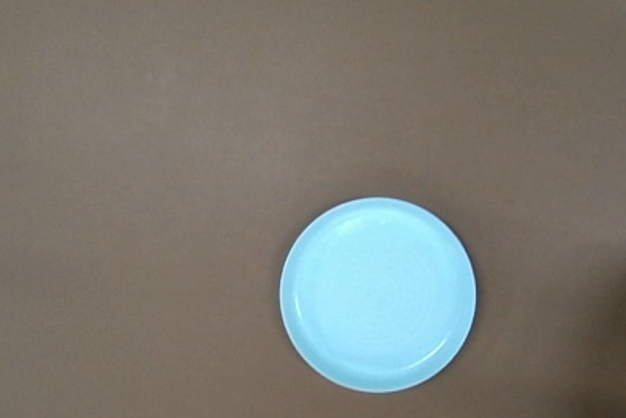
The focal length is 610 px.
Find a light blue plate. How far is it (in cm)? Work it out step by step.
Pixel: (379, 277)
Endpoints: (280, 295), (474, 295)
Size in the image = 474 − 280 = 194 px
Actual size ≈ 18.5 cm
Depth = focal length × actual size ÷ size in the image = 610 × 18.5 ÷ 194 = 58.2 cm
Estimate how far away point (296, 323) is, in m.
0.596
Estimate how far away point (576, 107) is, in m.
0.555
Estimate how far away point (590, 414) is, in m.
0.590
